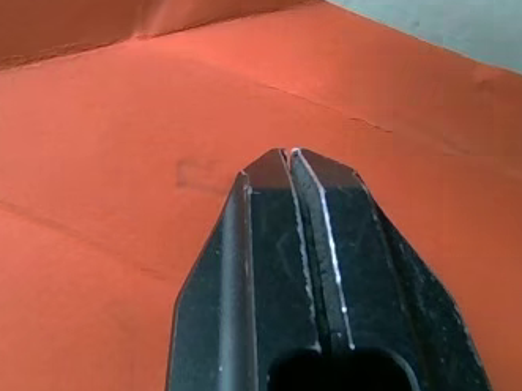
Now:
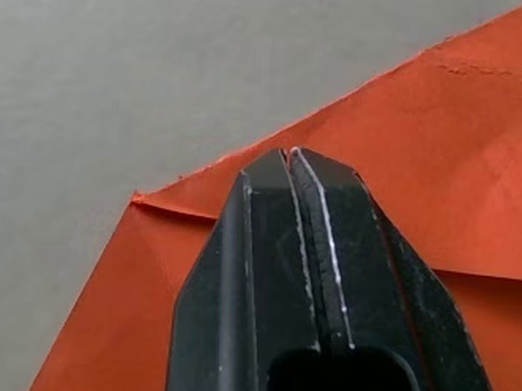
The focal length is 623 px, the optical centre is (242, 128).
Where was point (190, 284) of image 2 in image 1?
on the gripper
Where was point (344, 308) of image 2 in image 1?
on the gripper
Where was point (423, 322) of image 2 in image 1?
on the gripper
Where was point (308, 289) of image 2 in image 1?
on the gripper
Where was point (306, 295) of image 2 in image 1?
on the gripper
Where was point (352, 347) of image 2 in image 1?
on the gripper
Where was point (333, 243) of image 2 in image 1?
on the gripper
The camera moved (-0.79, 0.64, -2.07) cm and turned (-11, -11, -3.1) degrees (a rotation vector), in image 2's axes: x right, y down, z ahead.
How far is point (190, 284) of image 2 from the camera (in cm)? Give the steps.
Same point in image 1: it moves with the camera, so can't triangulate
Depth ≈ 7.1 cm
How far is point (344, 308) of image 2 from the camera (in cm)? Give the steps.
Same point in image 1: it moves with the camera, so can't triangulate
Depth ≈ 6.0 cm
